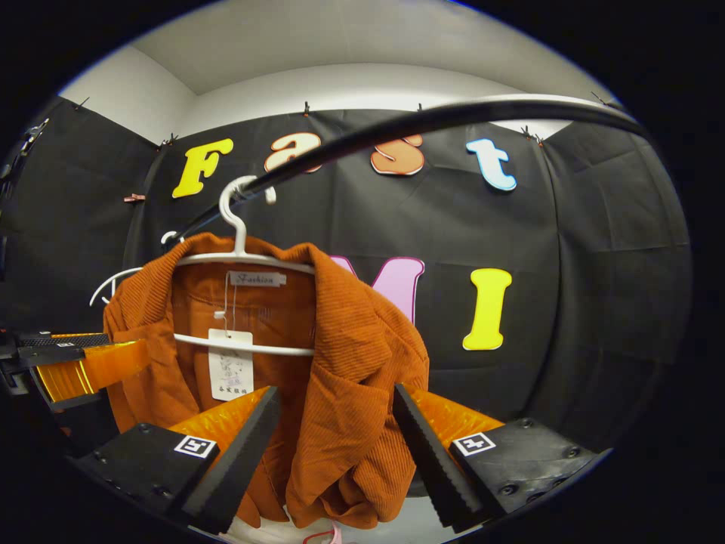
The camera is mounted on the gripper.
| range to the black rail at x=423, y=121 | 11 centimetres. |
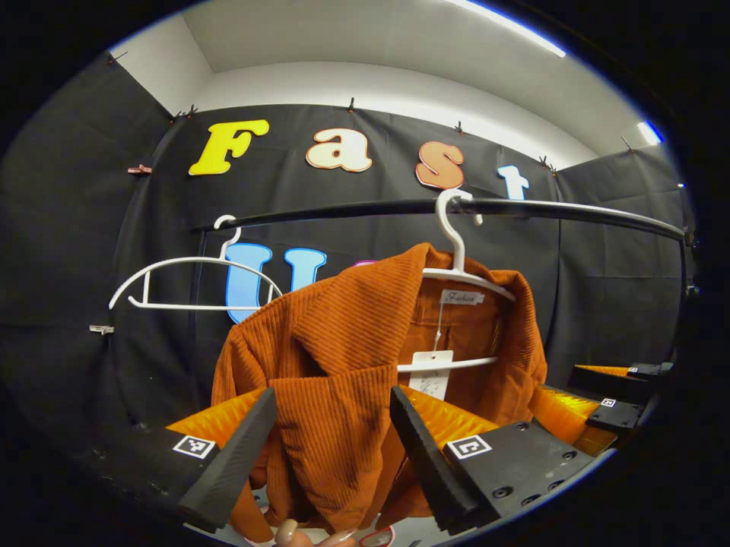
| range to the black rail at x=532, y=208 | 19 centimetres. |
